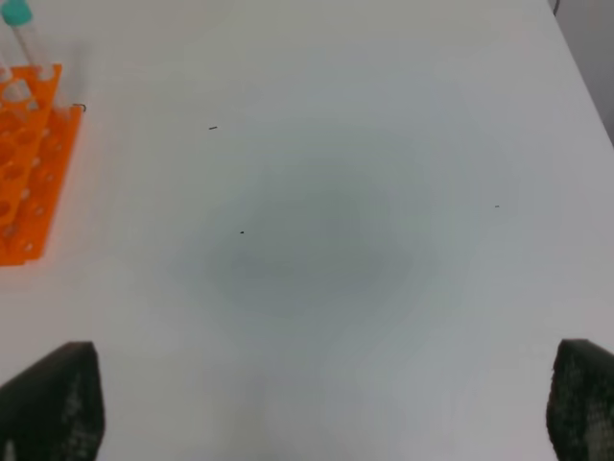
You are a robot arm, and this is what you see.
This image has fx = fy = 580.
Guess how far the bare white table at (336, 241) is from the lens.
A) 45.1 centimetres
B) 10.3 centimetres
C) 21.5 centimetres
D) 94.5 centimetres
A)

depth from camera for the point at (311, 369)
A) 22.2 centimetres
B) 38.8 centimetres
B)

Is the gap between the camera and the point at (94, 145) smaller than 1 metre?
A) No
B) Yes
B)

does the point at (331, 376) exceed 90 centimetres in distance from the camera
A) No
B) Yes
A)

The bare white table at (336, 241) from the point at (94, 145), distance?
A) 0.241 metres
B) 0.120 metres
A)

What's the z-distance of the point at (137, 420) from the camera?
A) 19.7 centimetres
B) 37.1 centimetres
B)

